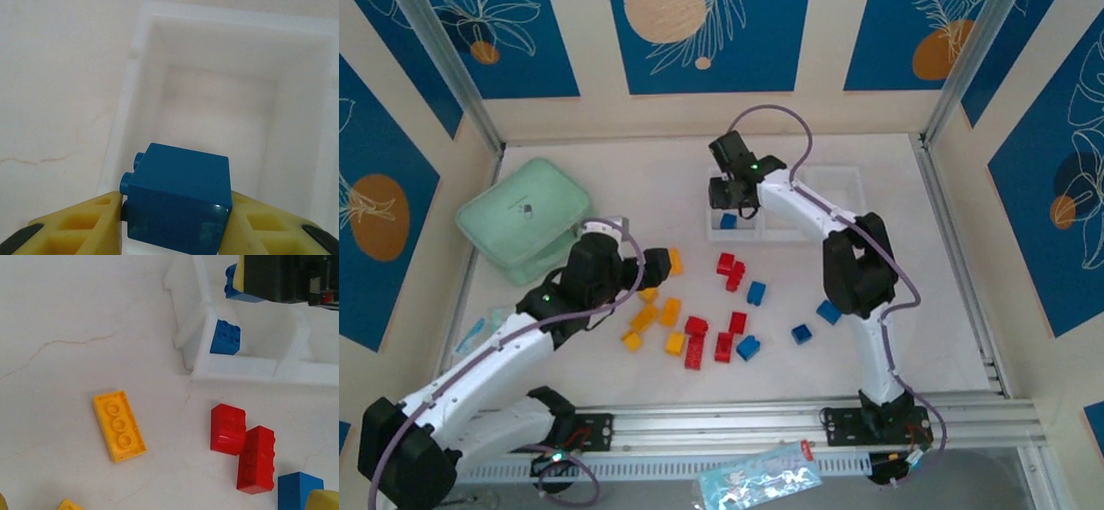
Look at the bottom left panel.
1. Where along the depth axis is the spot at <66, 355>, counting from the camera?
That's 293 mm.
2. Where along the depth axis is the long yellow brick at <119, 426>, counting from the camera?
That's 275 mm.
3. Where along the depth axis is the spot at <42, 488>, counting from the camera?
That's 231 mm.
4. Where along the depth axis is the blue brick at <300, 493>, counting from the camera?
That's 295 mm.
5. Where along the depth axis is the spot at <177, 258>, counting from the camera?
That's 363 mm.
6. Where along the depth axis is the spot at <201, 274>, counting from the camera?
That's 309 mm.
